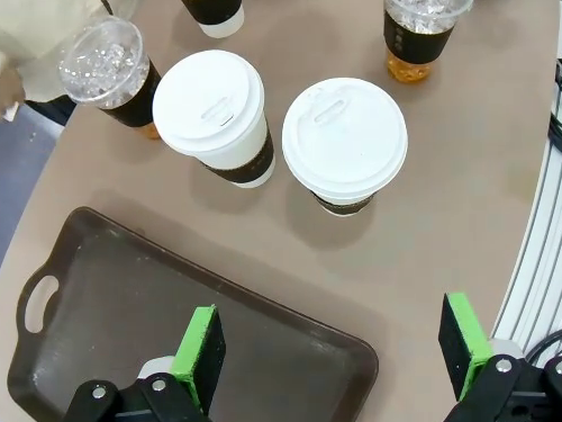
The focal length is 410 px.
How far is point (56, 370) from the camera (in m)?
0.430
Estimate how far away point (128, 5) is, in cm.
60.2
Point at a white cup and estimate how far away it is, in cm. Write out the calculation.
Location: (209, 116)
Endpoints: (159, 130), (263, 113)
Apparent size = √((263 − 159)² + (130 − 113)²) = 105 px
Actual size ≈ 8.2 cm
Depth = focal length × actual size ÷ apparent size = 410 × 8.2 ÷ 105 = 32.0 cm
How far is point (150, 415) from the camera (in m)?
0.087
